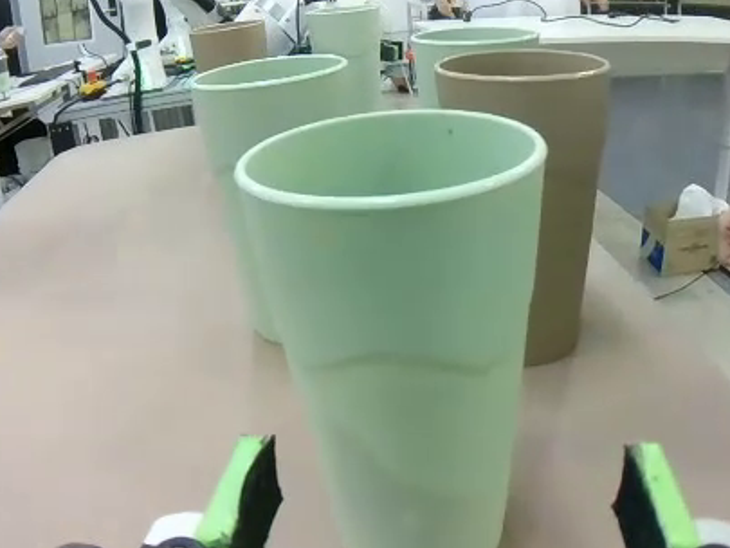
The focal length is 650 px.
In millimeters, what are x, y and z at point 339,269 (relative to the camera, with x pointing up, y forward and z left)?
(1, 153, 6)

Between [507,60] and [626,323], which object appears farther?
[626,323]

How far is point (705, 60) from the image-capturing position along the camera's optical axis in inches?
67.25

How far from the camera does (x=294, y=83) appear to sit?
0.30 meters

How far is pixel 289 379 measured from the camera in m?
0.36

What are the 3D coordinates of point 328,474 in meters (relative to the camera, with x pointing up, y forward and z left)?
(-0.070, 0.216, 0.013)

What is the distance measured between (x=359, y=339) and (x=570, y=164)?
165 mm

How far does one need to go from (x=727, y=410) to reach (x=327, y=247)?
248 millimetres

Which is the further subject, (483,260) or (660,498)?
(483,260)

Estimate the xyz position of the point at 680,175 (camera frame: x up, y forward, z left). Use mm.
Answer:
(511, 3073, -1652)

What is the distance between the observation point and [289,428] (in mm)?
322

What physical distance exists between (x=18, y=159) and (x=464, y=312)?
2803 mm

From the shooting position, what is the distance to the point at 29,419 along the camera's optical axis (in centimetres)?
34.2

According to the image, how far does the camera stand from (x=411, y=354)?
16.2 centimetres

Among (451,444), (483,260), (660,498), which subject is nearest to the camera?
(660,498)

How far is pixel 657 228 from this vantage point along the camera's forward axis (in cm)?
222.3

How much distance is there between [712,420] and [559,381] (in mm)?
85

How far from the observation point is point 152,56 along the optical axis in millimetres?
2229

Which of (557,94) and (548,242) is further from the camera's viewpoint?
(548,242)

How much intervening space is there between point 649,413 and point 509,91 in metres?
0.17

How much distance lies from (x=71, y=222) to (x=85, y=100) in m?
1.88

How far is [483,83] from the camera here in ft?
0.88

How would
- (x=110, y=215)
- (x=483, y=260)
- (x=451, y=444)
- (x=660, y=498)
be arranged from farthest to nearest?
(x=110, y=215), (x=451, y=444), (x=483, y=260), (x=660, y=498)
